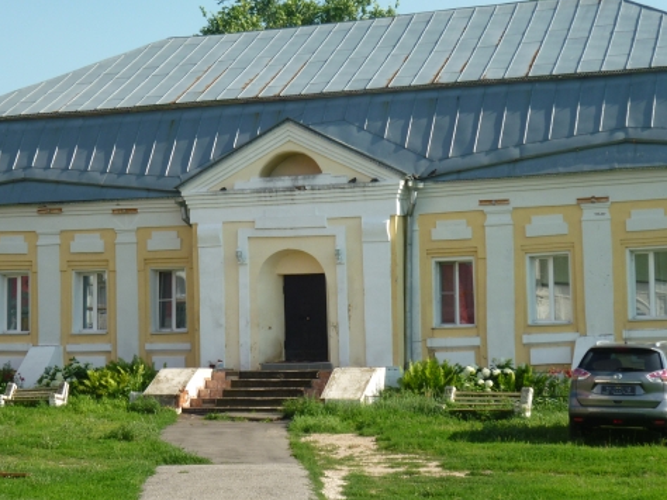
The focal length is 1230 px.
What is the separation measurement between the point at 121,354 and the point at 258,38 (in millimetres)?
9299

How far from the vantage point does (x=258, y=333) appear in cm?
2396

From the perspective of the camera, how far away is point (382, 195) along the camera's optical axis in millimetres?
23243

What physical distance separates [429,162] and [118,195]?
660cm

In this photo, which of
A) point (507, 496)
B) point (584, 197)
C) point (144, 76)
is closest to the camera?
point (507, 496)

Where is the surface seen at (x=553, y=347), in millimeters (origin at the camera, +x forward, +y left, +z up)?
(23214, -4123, -1817)

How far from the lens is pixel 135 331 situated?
25.7m

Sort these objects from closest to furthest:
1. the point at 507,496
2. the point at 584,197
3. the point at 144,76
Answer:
the point at 507,496 → the point at 584,197 → the point at 144,76

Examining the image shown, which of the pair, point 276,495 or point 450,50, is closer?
point 276,495

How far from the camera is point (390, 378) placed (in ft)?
75.1

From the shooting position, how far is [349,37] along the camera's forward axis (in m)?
29.0

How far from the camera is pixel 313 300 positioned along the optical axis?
82.1ft

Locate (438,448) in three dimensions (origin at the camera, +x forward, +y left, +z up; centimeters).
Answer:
(1672, -141, -268)

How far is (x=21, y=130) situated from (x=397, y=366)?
10.4 meters

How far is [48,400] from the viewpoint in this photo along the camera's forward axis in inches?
893

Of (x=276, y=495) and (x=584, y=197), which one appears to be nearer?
(x=276, y=495)

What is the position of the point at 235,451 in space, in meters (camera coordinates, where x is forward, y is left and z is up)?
(17.56, 1.40, -2.87)

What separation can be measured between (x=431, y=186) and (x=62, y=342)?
859 centimetres

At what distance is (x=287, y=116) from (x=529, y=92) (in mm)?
4989

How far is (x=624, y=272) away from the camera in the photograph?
2283cm

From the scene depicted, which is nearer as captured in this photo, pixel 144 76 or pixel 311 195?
pixel 311 195

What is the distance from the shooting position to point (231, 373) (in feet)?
78.0

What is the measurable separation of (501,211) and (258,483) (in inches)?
429
